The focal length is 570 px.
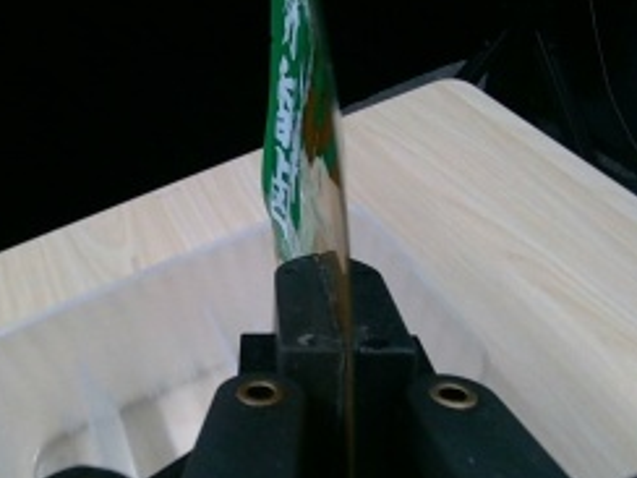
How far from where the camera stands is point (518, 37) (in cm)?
135.8

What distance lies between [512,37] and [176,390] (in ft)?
4.189

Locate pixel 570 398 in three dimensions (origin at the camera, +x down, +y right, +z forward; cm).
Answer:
(9.0, 14.2, 33.1)

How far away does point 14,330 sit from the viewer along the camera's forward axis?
0.869ft

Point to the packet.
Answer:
(304, 168)

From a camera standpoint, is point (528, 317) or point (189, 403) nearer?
point (189, 403)

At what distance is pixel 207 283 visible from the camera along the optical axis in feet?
1.012

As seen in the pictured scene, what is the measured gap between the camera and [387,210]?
1.456 ft

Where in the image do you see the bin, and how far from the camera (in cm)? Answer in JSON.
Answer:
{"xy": [14, 377], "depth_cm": 28.1}

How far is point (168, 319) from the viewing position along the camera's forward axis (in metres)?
0.310

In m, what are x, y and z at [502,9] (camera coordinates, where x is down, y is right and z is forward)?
(-0.493, 0.391, 1.273)

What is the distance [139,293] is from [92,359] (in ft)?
0.161

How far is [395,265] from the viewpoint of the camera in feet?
0.978

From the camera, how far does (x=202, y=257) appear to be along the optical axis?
0.297m

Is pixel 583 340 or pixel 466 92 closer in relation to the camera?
pixel 583 340

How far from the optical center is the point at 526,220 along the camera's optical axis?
0.429 meters

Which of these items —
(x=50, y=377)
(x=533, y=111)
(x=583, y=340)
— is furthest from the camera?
(x=533, y=111)

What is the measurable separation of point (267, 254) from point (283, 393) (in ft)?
0.823

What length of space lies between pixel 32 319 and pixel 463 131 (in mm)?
378
